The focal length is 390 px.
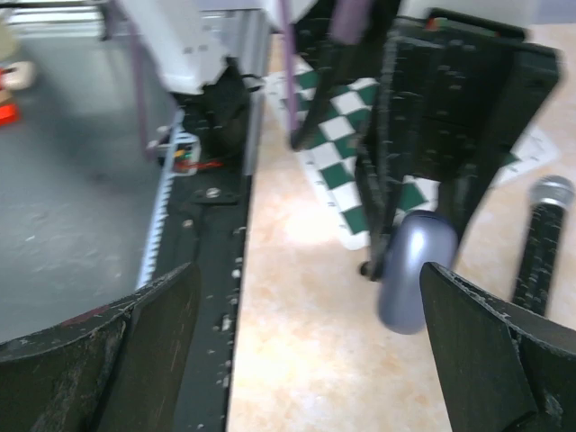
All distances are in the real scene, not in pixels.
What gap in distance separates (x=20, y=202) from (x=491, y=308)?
659 mm

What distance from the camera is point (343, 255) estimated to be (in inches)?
19.28

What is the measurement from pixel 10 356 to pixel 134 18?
40.2 centimetres

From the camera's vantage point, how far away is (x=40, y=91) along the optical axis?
0.69 metres

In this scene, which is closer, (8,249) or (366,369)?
(366,369)

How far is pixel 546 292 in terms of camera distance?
1.311 ft

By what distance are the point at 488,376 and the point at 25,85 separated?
0.82 meters

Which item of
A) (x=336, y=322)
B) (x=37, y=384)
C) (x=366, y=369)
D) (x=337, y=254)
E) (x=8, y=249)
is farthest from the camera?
(x=8, y=249)

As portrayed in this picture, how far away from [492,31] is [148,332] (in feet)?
0.62

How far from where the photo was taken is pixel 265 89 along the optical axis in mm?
635

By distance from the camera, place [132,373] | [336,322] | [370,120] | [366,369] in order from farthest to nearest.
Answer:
[336,322], [366,369], [370,120], [132,373]

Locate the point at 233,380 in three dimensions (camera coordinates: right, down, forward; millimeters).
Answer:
(-60, 185, 442)

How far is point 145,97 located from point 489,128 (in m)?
0.60

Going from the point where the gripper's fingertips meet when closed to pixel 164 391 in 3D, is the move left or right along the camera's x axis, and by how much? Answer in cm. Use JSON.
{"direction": "left", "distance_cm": 4.4}

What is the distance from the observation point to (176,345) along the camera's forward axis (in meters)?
0.12

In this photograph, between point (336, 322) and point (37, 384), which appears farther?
point (336, 322)

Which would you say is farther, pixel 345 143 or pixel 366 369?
pixel 345 143

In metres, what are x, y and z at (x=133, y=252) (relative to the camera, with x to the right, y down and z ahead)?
(-0.201, 0.048, 0.528)

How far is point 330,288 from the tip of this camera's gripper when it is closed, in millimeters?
334

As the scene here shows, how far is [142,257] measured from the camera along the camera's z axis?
1.713 feet

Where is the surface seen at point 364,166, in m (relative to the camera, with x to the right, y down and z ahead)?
(0.046, -0.029, 0.228)

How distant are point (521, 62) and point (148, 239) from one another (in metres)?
0.48

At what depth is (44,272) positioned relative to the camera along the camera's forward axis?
53.2cm

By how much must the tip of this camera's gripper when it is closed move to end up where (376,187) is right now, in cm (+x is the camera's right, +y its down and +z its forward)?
(4.0, -3.7, 6.3)

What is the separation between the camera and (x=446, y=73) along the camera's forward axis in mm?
181

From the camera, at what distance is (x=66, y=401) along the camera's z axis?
0.07 m

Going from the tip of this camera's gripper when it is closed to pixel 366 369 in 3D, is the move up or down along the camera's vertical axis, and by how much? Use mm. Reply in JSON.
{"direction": "down", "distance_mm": 150}
